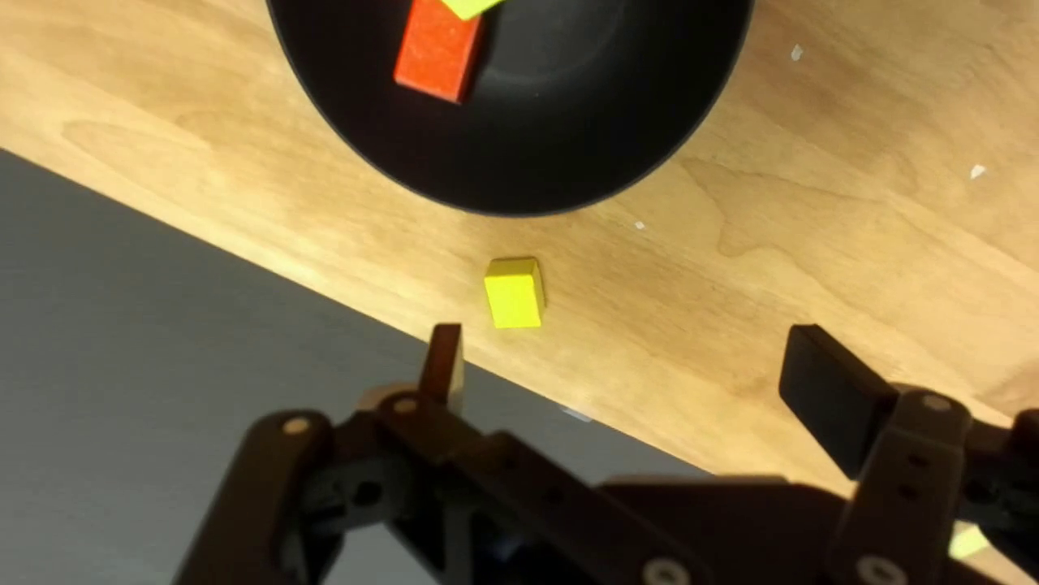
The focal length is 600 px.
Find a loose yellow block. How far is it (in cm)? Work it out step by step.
Position in the image: (515, 303)
Edges: (513, 258), (515, 328)
Span in the image = sqrt((515 - 513)^2 + (328 - 258)^2) = 70 px
Actual span: about 4.1 cm
Distance from the camera = focal length * actual span / span in the image = 600 * 4.1 / 70 = 35.1 cm
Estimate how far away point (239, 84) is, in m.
0.307
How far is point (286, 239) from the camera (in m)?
0.362
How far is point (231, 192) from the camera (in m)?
0.347
